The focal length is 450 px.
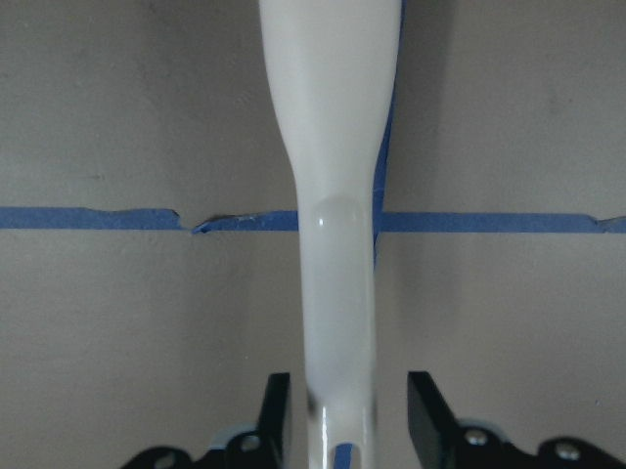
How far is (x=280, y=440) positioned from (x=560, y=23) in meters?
0.175

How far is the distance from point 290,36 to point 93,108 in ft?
0.307

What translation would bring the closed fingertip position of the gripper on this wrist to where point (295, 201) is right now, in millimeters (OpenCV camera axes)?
(-20, -72, 33)

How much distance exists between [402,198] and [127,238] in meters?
0.120

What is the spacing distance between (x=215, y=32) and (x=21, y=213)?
110 millimetres

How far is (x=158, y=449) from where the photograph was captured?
4.18 inches

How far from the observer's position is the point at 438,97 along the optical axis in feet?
0.583

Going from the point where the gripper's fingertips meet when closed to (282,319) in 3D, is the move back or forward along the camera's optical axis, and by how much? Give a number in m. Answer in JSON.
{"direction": "forward", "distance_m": 0.059}

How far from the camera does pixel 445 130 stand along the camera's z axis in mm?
184

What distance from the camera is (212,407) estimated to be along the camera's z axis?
241 mm

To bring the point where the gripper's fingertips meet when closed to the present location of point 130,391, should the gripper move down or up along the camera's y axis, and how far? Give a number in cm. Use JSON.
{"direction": "down", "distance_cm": 2.2}

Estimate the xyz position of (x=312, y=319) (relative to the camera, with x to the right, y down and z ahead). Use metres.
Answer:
(-0.001, 0.025, 0.134)

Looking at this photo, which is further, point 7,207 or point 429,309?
point 429,309

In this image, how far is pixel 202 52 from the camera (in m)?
0.166

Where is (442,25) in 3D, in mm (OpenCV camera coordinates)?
(47, -77, 166)

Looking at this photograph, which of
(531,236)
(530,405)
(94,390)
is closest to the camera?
(531,236)

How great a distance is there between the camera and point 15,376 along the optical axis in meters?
0.223

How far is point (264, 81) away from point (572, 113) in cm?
12.6

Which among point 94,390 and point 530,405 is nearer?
point 94,390

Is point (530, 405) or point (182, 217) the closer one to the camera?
point (182, 217)

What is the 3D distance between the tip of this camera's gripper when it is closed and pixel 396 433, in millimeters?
119

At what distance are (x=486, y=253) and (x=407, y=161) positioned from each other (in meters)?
0.062

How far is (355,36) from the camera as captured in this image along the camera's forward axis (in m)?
0.119

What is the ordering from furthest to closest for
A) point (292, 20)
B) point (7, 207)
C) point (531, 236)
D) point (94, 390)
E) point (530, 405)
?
point (530, 405) > point (94, 390) > point (531, 236) > point (7, 207) > point (292, 20)

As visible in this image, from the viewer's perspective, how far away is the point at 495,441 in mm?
110

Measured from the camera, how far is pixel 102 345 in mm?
219

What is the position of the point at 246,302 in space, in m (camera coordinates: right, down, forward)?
(-0.032, 0.031, 0.214)
